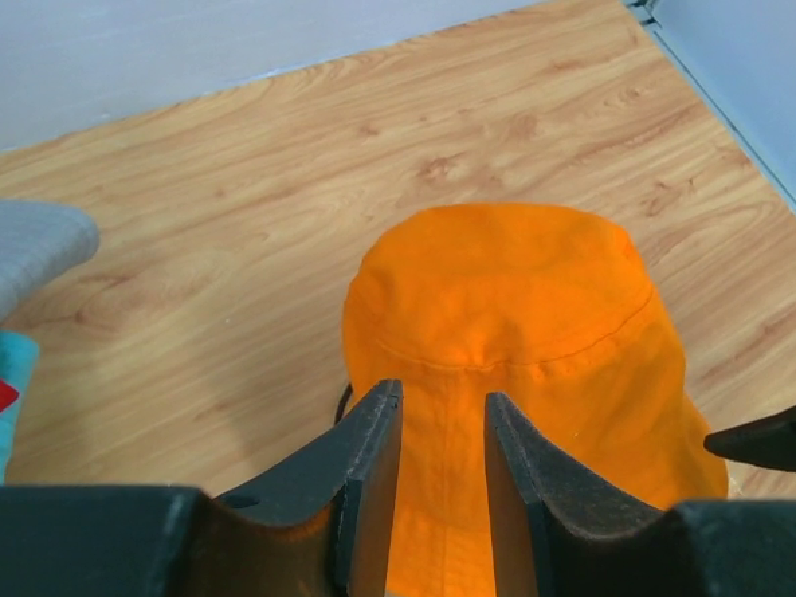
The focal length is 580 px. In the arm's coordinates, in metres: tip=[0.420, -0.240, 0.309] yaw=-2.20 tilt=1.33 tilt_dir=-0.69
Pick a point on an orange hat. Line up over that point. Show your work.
Orange hat: pixel (504, 302)
Where the gripper would land: (349, 530)
Error right in the picture ≈ 0.034 m
Error up in the picture ≈ 0.060 m
Picture right, in the arm's axes = (cos(yaw), sin(yaw)) = (cos(-2.20), sin(-2.20)) = (-0.589, -0.808)
Picture up, in the arm's axes = (-sin(yaw), cos(yaw)) = (0.808, -0.589)
Move = error right · picture right + error up · picture up = 0.034 · (-0.589, -0.808) + 0.060 · (0.808, -0.589) = (0.028, -0.063) m
Target = tip + move = (0.420, -0.240) + (0.028, -0.063) = (0.448, -0.303) m
Length of the move = √(0.028² + (-0.063)²) = 0.069 m
Already lined up (within 0.02 m)? 0.069 ≥ 0.02, so no
